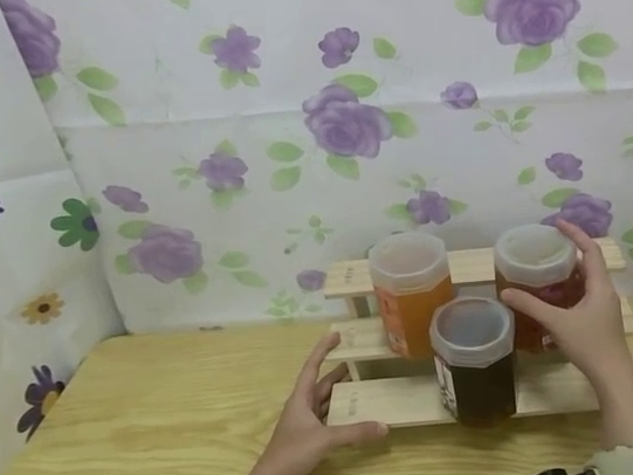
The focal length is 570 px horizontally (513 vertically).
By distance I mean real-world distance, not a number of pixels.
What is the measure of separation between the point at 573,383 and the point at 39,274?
1.845 ft

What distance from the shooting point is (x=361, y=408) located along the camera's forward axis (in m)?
0.55

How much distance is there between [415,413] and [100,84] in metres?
0.44

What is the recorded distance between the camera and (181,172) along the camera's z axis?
62.3cm

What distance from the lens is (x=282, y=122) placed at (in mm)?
578

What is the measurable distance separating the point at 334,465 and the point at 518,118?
1.342 ft

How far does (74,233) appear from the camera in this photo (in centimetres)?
68.5

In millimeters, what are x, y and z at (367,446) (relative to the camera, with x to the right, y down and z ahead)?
(49, 220, 558)

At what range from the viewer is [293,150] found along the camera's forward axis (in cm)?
59.4

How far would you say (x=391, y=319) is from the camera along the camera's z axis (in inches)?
20.07

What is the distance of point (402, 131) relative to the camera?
56.7 cm

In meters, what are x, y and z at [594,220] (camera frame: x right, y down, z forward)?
(0.306, -0.020, 0.591)

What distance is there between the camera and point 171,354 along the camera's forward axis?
29.28 inches

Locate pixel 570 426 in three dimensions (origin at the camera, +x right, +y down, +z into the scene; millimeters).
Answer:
(239, 201, 515)

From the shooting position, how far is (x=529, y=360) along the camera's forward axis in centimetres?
53.0

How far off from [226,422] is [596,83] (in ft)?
1.73
